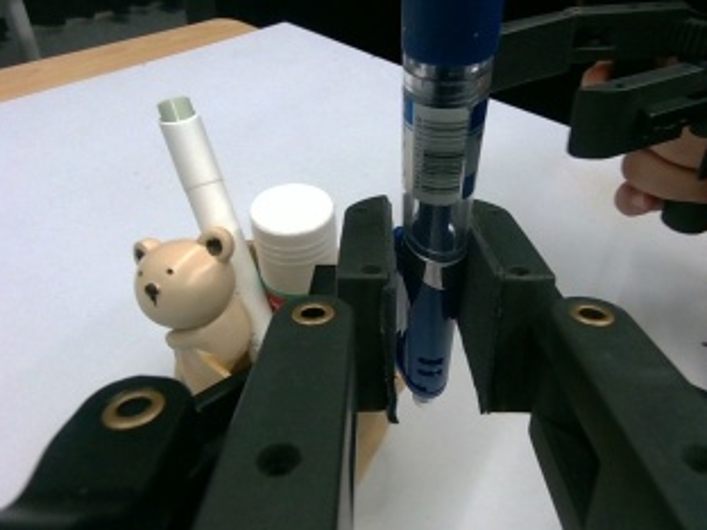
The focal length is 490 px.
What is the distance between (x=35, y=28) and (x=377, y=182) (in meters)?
2.221

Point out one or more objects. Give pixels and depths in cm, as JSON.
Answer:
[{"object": "slanting white tube", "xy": [205, 195], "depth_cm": 15.7}, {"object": "blue pen", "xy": [440, 195], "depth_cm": 6.7}]

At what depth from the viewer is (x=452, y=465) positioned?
204mm

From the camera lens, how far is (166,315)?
13.5 centimetres

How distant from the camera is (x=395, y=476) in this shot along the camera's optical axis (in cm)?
19.9

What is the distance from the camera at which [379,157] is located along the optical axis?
38.1 centimetres

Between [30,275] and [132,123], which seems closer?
[30,275]

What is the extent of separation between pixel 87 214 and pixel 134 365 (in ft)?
0.393

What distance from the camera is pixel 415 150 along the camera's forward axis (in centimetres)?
6.3

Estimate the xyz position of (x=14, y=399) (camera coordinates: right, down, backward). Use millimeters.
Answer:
(-139, 55, -211)

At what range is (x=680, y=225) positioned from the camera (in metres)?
0.234

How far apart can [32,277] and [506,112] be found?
39.9 centimetres

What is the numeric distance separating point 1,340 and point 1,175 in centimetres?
13.9

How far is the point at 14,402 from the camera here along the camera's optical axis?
211 millimetres

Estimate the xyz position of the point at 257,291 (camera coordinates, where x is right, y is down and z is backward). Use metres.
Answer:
(-0.031, 0.008, -0.162)

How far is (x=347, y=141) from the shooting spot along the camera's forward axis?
1.290 feet

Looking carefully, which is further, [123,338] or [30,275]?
[30,275]

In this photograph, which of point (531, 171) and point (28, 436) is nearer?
point (28, 436)
